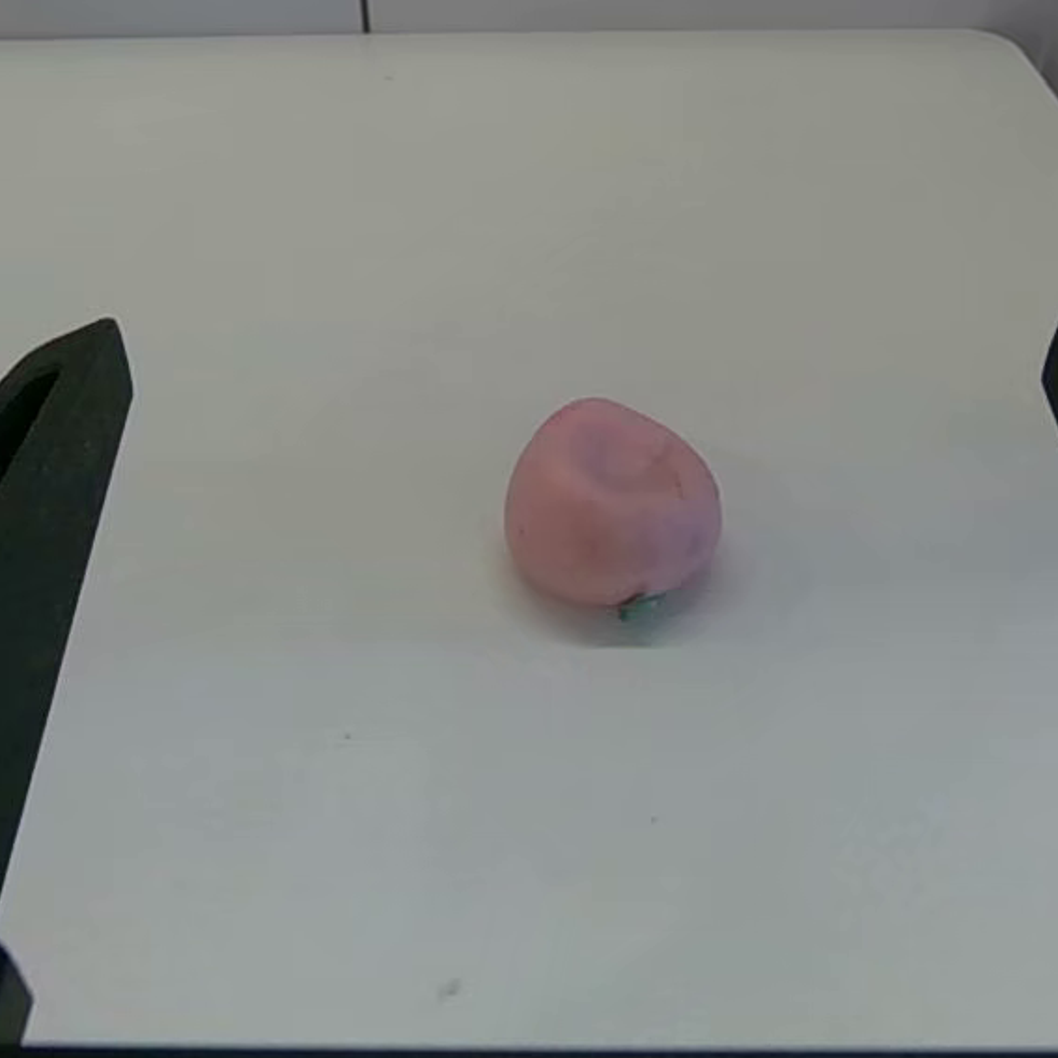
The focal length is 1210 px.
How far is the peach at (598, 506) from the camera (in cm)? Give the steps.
True span ≈ 5.8 cm
Opposite edges: (516, 465), (706, 560)
Span in pixels = √((706 − 516)² + (560 − 465)²) = 212 px
Distance from the camera = focal length × true span / span in pixels = 1210 × 5.8 / 212 = 33.1 cm
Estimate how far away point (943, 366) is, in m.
0.434
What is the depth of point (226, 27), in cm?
69.9
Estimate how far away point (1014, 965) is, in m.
0.262
